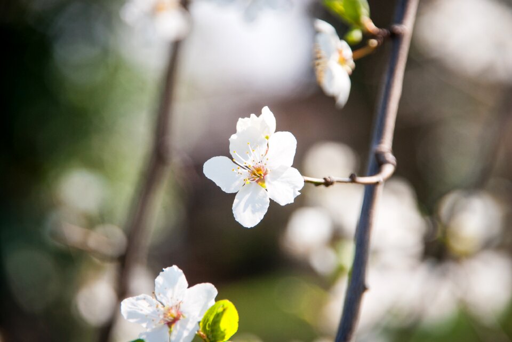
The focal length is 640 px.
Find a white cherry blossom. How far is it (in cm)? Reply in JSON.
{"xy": [257, 168], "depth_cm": 12.6}
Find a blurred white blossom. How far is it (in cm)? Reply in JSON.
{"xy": [333, 63], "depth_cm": 13.8}
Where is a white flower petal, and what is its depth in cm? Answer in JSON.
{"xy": [250, 204], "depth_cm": 12.2}
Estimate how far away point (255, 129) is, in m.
0.124
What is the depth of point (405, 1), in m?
0.137
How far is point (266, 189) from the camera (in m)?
0.124
